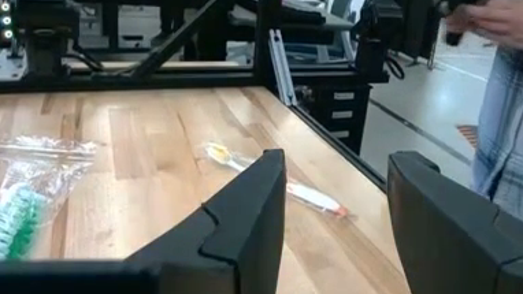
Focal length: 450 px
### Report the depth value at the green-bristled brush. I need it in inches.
11.7

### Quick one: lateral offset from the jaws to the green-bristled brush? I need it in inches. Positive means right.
-8.1

